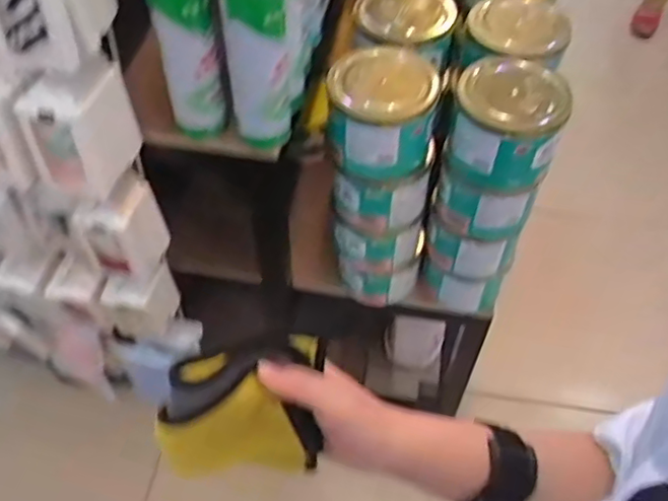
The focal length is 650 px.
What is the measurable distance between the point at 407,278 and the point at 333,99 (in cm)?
38.0

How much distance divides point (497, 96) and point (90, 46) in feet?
1.536

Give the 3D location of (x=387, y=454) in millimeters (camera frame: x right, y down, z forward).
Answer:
(35, 133, 422)

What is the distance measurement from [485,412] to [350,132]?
0.978 meters

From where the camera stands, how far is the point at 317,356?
39.9 centimetres

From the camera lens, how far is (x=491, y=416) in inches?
60.46

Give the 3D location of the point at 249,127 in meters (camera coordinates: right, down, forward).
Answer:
(-0.102, -0.149, 0.781)

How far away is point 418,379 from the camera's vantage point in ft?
4.913

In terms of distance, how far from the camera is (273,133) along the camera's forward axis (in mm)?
780

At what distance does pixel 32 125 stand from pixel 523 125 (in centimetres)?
53.6

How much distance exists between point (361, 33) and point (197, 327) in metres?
0.571

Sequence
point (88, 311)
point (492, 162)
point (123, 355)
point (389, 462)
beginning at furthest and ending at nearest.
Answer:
point (123, 355) → point (88, 311) → point (492, 162) → point (389, 462)

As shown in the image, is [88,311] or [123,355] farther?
[123,355]

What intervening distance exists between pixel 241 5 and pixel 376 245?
415mm

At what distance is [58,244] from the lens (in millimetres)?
925

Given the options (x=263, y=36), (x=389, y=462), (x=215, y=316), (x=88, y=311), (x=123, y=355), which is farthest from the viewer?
(x=215, y=316)

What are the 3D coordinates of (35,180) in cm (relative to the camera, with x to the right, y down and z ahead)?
(-34.9, -8.2, 75.5)

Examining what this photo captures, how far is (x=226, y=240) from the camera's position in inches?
42.36

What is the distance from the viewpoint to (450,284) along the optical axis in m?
1.003

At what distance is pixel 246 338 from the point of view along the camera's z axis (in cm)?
129.7

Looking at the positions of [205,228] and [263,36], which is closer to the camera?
[263,36]

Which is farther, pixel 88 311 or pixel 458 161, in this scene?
pixel 88 311

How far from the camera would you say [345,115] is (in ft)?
2.517
